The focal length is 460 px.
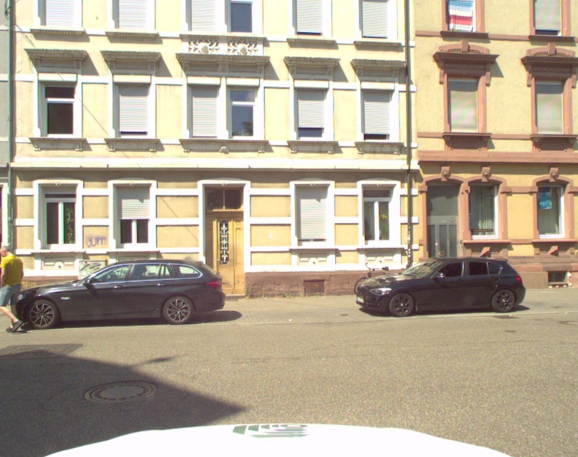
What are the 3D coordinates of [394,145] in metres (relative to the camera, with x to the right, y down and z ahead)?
(3.63, -2.82, 16.43)

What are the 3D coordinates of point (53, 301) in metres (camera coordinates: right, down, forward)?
(-5.31, 1.62, 9.99)

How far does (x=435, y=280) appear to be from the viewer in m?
11.3

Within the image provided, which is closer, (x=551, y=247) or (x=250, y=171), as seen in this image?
(x=250, y=171)

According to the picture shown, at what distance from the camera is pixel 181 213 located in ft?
49.8

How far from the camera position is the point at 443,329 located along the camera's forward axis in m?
9.11

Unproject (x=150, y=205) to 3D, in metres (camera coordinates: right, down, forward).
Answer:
(-4.65, -0.75, 15.11)

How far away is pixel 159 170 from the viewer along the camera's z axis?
1502 centimetres

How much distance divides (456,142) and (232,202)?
9586 mm

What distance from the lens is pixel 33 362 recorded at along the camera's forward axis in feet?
20.6

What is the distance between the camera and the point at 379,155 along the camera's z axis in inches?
646

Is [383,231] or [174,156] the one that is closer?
[174,156]

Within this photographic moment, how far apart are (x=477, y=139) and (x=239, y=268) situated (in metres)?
9.66

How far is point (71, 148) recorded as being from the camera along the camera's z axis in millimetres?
14698

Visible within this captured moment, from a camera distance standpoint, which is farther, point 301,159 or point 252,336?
point 301,159

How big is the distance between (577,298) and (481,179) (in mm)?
4978

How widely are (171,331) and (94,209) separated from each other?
733cm

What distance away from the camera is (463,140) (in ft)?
55.7

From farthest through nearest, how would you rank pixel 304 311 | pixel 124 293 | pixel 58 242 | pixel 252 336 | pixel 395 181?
pixel 58 242 → pixel 395 181 → pixel 304 311 → pixel 124 293 → pixel 252 336

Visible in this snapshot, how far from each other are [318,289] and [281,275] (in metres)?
1.41

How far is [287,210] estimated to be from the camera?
15763 millimetres

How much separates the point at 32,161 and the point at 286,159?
8260mm

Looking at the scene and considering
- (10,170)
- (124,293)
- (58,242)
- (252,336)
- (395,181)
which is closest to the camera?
(252,336)
